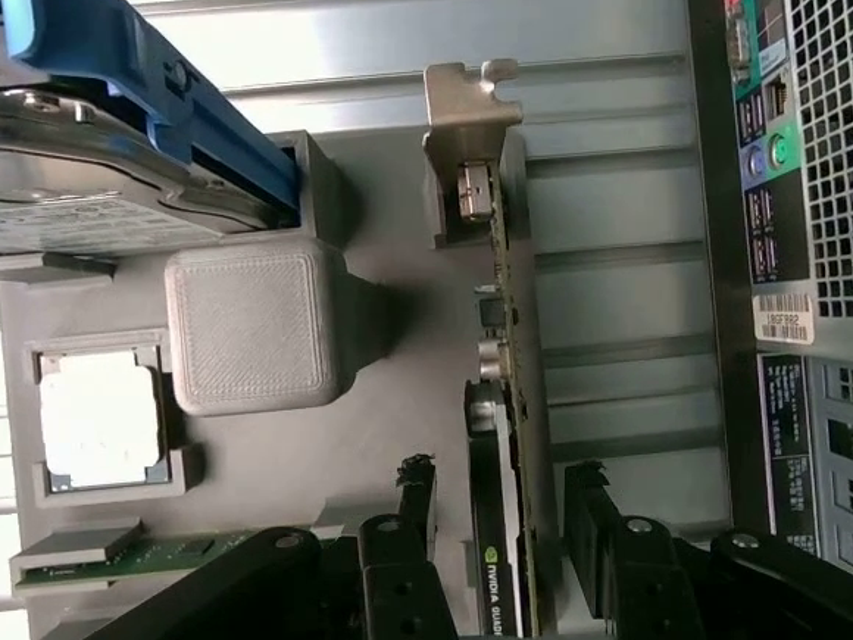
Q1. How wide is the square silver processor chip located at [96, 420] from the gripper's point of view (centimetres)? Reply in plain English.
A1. The real width of the square silver processor chip located at [96, 420] is roughly 4.5 cm.

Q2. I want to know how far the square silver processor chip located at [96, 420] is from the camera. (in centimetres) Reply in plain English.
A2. Seen from the camera, the square silver processor chip located at [96, 420] lies at a depth of 21.6 cm.

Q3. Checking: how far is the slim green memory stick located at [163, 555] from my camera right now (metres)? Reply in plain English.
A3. The depth of the slim green memory stick located at [163, 555] is 0.215 m.

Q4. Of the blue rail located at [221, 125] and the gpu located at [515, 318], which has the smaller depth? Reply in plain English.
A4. The blue rail located at [221, 125] and the gpu located at [515, 318] differ in depth, and the closer of them is the blue rail.

